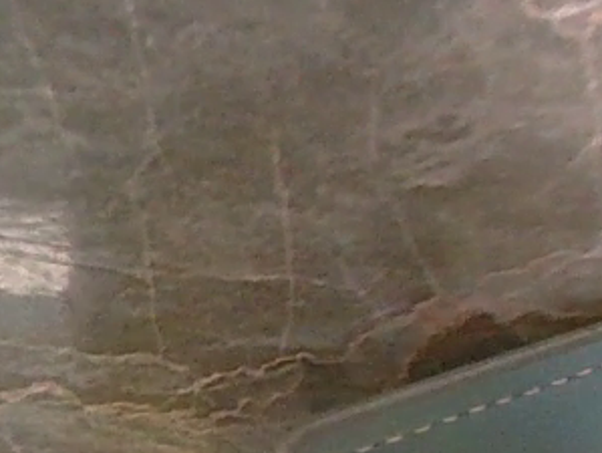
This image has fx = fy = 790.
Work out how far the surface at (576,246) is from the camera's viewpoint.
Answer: The camera is 8.2 centimeters from the surface at (576,246).
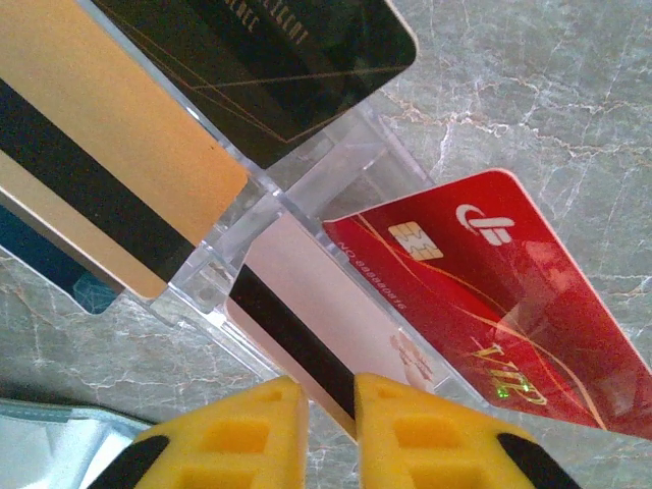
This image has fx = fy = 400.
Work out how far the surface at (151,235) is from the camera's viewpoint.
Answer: The camera is 8.2 centimeters from the surface at (151,235).
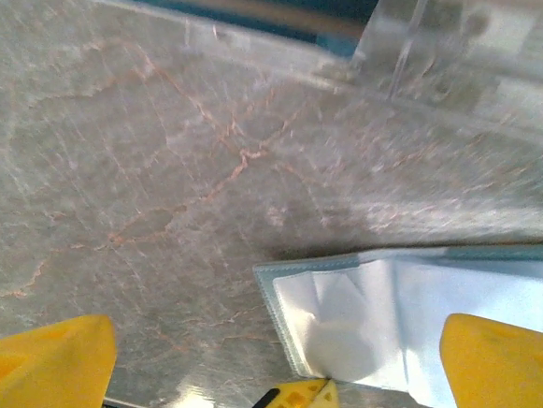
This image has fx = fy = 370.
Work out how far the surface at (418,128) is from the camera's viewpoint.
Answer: The camera is 15.6 centimeters from the surface at (418,128).
